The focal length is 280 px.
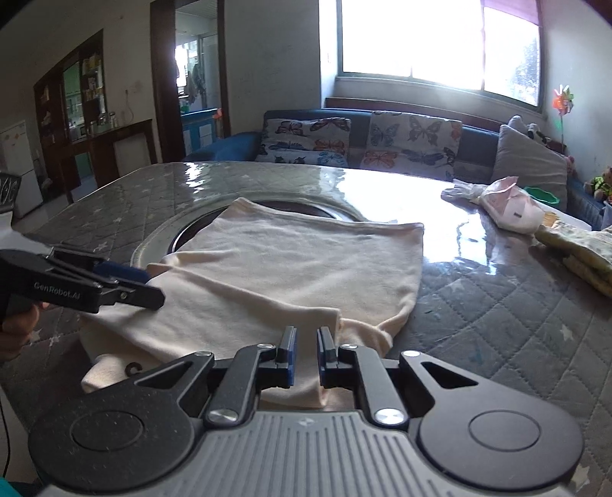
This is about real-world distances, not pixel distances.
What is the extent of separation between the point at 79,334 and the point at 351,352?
0.27 metres

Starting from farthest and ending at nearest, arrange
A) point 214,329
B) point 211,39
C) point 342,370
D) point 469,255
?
point 211,39 → point 469,255 → point 214,329 → point 342,370

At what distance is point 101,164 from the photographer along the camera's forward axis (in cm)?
229.0

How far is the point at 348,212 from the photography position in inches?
16.51

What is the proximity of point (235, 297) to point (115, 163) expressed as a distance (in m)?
3.23

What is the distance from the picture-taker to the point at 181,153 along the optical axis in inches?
102.70

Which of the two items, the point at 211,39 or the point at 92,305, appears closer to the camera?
the point at 92,305

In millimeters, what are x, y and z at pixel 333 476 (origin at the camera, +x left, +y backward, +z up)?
(-5, -39, -36)

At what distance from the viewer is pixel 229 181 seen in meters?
0.56

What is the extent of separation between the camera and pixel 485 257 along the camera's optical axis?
310 mm

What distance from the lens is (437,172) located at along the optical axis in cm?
155.6

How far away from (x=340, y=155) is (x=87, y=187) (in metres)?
3.53

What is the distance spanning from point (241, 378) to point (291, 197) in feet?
1.38

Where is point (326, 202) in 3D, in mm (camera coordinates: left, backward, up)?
(-34, -451, 100)

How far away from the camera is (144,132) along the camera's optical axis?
2.29 meters

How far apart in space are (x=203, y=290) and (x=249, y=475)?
217mm

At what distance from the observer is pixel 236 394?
66mm

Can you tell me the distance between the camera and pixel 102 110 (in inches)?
92.94

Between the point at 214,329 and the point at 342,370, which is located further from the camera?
the point at 214,329

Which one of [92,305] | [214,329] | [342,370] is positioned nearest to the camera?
[342,370]

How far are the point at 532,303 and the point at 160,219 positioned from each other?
0.53 metres

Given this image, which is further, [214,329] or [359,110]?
[359,110]

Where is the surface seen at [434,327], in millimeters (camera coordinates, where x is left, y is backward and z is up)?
(-110, -223, -54)
